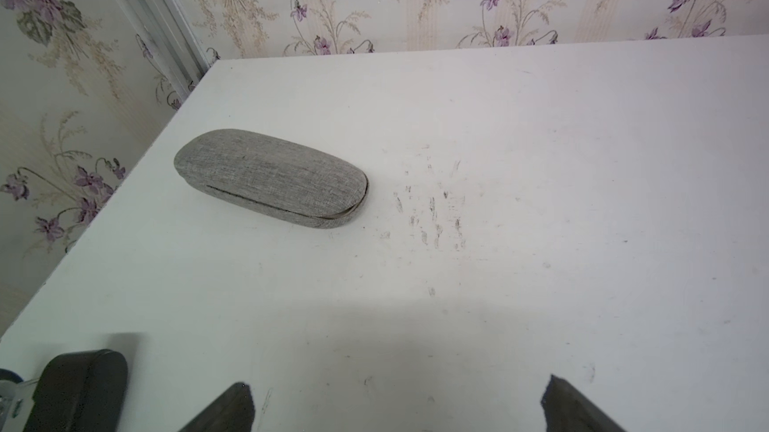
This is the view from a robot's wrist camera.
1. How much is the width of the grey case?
about 6.4 cm
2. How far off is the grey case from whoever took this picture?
about 22.5 cm
